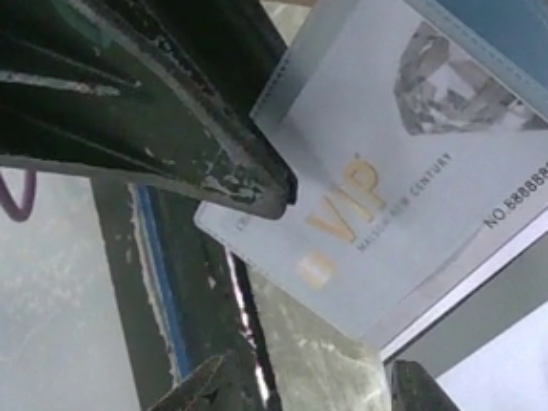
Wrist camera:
The surface at (379, 257) vs the surface at (209, 86), which is nearer the lens? Reply in plain English. Answer: Weighing the surface at (379, 257) against the surface at (209, 86) for camera distance, the nearer is the surface at (209, 86).
quick q: the surface at (405, 232) under 10 centimetres from the cam? (yes/no) Answer: no
The surface at (415, 408) to the surface at (189, 41), how far (cm)? Reply in plain English. Answer: The vector from the surface at (415, 408) to the surface at (189, 41) has a length of 9 centimetres.
Report the depth value at the surface at (189, 41). Give it in cm. Reply in plain English. Answer: In this image, the depth of the surface at (189, 41) is roughly 17 centimetres.
